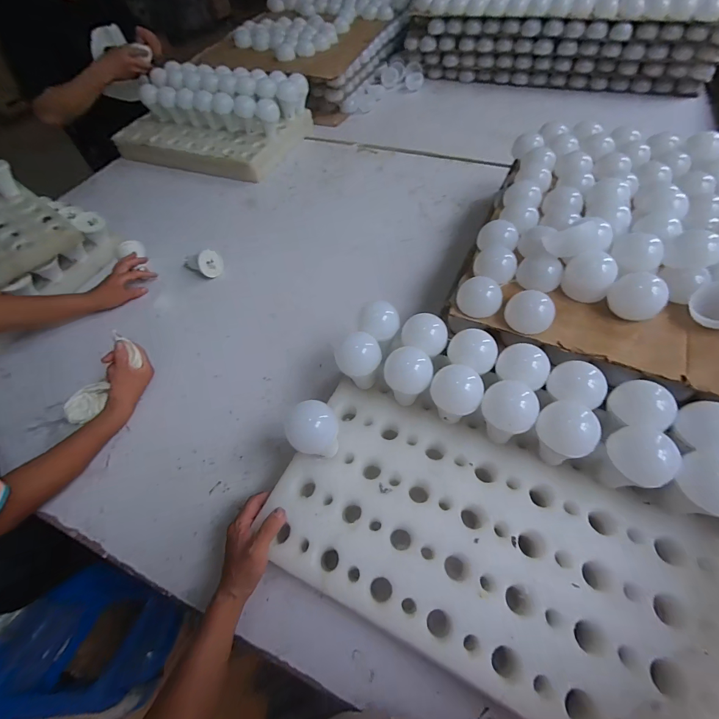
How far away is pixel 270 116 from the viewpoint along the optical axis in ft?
3.42

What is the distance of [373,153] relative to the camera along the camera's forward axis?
3.607 feet

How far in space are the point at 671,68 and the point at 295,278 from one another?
1410 millimetres

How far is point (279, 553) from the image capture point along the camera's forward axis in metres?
0.43

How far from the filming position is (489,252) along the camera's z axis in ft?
1.85

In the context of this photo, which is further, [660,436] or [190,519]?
[190,519]

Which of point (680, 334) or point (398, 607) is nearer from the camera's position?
point (398, 607)

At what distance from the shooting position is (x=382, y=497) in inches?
18.23

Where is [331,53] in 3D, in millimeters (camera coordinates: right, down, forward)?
(-102, -1104, 1263)

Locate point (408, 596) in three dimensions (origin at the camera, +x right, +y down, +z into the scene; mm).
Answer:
(57, 273, 403)

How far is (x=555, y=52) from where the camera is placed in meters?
1.21

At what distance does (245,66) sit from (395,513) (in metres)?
1.46

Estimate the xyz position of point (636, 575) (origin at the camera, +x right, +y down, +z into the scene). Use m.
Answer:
(0.312, 0.244, 0.394)

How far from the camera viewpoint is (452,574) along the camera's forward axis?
410 millimetres

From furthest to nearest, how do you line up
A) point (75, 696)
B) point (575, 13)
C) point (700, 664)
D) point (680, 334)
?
point (575, 13) → point (75, 696) → point (680, 334) → point (700, 664)

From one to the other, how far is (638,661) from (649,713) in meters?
0.04

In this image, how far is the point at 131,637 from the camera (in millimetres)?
869

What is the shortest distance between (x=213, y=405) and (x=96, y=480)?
0.678 ft

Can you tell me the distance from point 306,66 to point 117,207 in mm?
803

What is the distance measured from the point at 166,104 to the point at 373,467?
1320 mm

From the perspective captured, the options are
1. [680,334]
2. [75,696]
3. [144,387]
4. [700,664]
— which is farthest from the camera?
[75,696]

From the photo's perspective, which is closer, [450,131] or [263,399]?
[263,399]

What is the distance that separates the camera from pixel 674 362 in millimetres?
463
